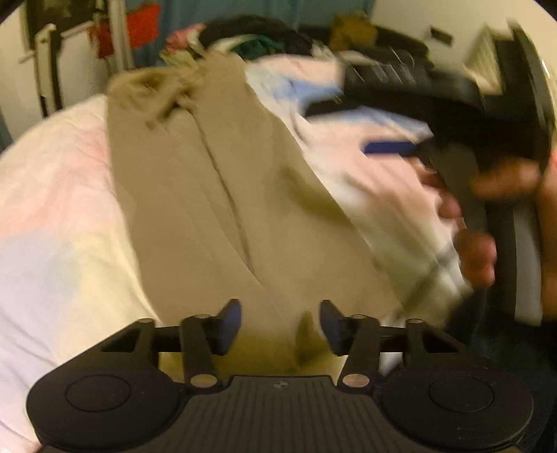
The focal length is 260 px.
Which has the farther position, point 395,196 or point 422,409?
point 395,196

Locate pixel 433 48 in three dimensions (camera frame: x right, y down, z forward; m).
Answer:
(0.969, -1.265, 1.091)

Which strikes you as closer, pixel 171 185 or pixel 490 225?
pixel 490 225

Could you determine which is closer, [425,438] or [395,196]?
[425,438]

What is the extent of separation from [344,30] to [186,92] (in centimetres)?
142.0

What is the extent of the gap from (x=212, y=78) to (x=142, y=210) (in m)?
0.326

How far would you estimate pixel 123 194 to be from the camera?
260 mm

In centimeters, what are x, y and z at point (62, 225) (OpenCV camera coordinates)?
(-26.0, -2.4, 22.6)

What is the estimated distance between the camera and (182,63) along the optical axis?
0.993 m

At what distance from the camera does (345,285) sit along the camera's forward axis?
0.224 meters

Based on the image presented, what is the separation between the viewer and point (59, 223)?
22.7 cm

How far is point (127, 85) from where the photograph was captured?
0.377m

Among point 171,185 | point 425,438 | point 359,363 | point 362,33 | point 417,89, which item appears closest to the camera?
point 425,438

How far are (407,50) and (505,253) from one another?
66.79 inches

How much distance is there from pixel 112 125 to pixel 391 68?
0.422m

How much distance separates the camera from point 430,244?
26.3 cm

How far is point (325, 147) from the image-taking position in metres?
0.345

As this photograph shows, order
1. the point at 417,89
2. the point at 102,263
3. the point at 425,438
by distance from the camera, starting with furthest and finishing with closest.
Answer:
the point at 102,263
the point at 417,89
the point at 425,438

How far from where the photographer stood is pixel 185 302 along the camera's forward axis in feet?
0.667

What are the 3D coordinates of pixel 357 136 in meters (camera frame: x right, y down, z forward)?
(0.121, -0.175, 0.380)

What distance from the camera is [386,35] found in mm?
1163

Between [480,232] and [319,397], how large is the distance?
0.531 ft

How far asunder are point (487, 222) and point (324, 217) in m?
0.158
